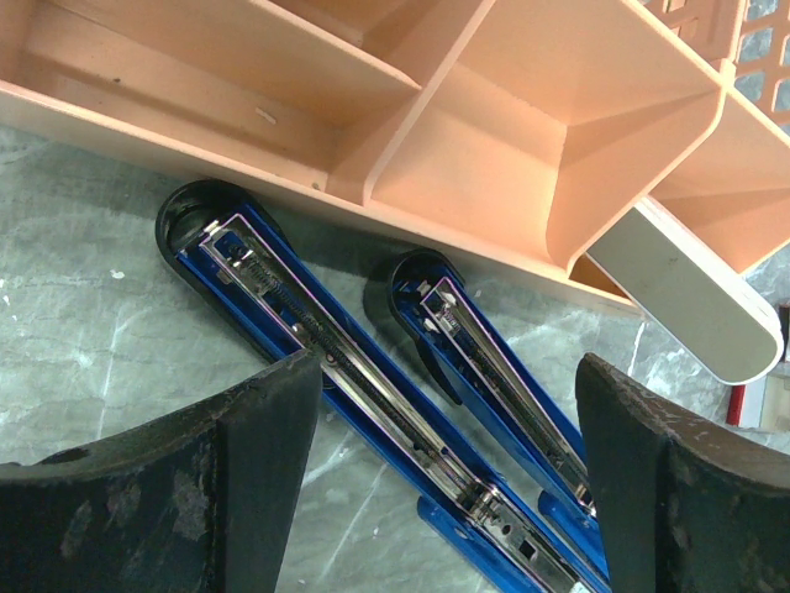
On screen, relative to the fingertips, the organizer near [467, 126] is higher.
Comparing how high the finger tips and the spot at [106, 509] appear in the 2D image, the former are higher.
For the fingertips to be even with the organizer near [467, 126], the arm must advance 3 inches.
